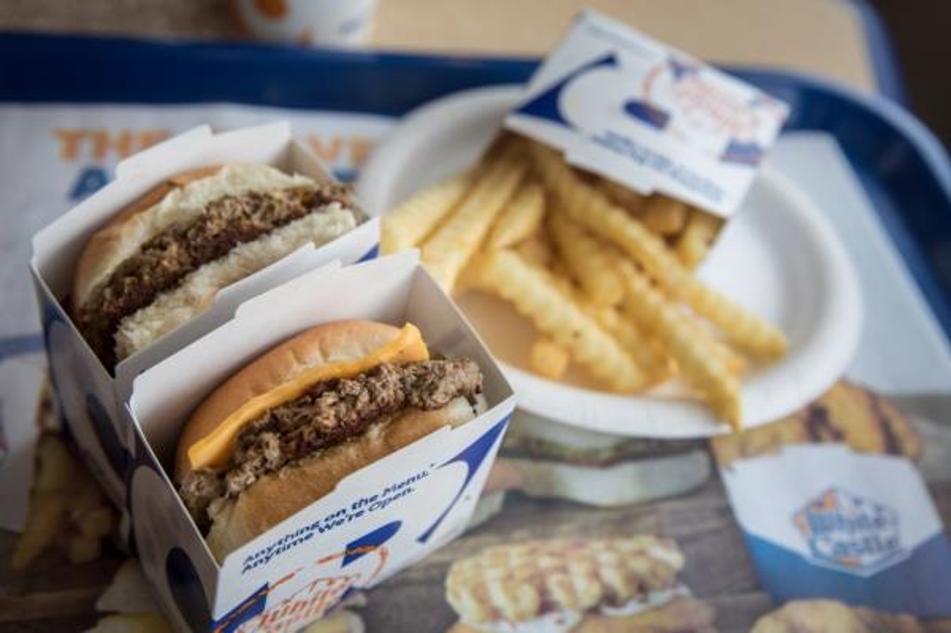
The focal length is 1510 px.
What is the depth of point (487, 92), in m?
0.469
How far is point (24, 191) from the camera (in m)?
0.419
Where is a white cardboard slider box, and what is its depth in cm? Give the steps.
Position in the image: (87, 216)
Edges: (62, 410), (284, 124)
Apparent size = √((284 - 62)² + (410 - 124)²) = 362 px
Physical size ≈ 8.0 cm
Depth = focal length × physical size / apparent size = 1510 × 8.0 / 362 = 33.4 cm
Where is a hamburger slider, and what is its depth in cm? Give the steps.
Position in the image: (314, 422)
Edges: (181, 492), (466, 359)
Apparent size = √((466 - 181)² + (492 - 359)²) = 315 px
Physical size ≈ 6.4 cm
Depth = focal length × physical size / apparent size = 1510 × 6.4 / 315 = 30.7 cm
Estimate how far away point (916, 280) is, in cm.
46.9
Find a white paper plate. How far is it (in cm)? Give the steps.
Position in the image: (742, 268)
Edges: (362, 173), (851, 354)
Apparent size = √((851 - 362)² + (354 - 173)²) = 521 px
Physical size ≈ 15.4 cm
Depth = focal length × physical size / apparent size = 1510 × 15.4 / 521 = 44.6 cm
